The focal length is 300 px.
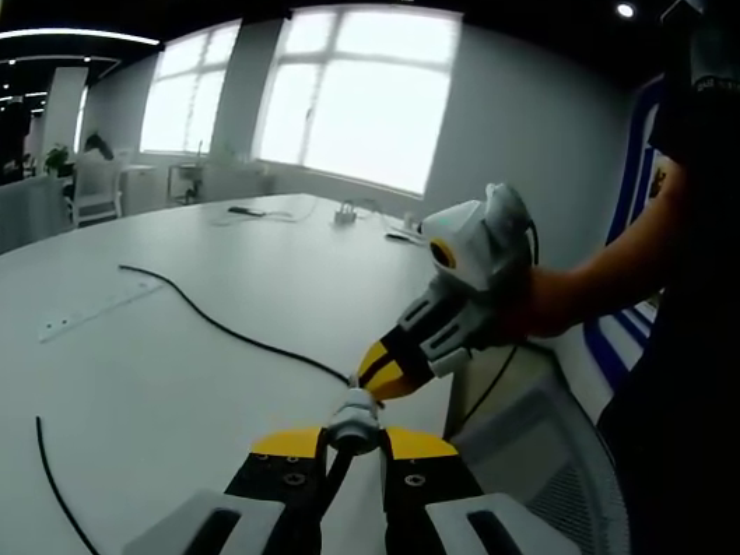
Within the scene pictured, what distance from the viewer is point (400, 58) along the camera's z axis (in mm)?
2139

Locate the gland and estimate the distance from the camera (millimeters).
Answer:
[354, 420], 108 millimeters

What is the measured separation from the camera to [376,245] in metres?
1.193

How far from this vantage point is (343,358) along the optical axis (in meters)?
0.460

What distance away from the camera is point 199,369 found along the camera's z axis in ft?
1.123

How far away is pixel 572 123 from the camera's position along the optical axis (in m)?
1.777

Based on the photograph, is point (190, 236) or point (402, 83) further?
point (402, 83)

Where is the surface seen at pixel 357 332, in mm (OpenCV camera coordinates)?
(-23, 102, 547)

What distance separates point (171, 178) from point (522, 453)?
3.842 m

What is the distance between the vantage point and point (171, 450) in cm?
21.8

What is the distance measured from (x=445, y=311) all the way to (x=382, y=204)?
2.351 m

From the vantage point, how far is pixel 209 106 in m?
2.890

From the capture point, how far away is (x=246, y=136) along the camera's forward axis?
2.757 meters

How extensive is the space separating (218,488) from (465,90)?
8.877 ft

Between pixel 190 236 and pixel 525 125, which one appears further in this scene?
pixel 525 125

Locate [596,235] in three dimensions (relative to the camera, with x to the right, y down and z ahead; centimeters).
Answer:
(185.6, -37.3, 188.7)

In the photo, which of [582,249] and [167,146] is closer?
[582,249]

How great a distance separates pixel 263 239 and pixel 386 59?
91.43 inches
